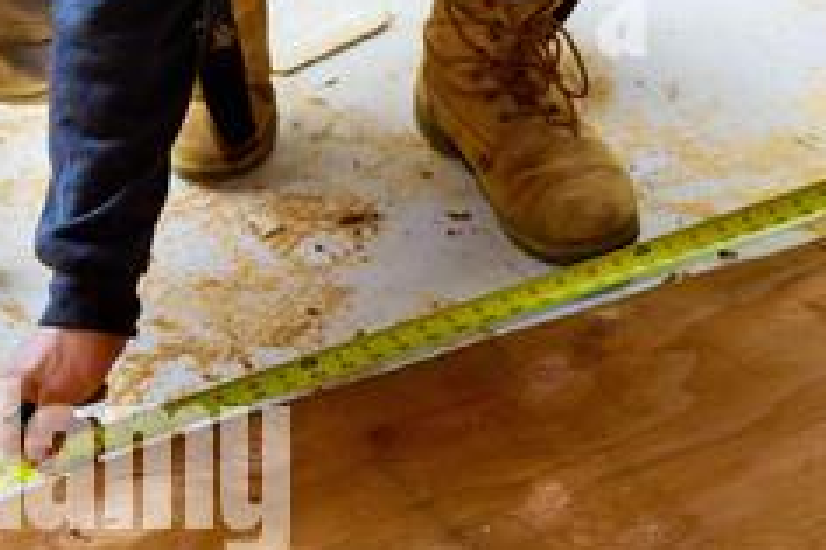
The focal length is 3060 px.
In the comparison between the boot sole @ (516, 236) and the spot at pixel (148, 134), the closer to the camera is the spot at pixel (148, 134).
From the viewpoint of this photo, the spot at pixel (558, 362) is 2.7 m away.
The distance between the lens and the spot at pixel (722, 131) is 3.3 m.
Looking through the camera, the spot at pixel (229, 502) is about 2.6 m away.
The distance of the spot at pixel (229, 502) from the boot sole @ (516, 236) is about 0.7 m.
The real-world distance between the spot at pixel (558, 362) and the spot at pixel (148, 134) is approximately 0.4 m.
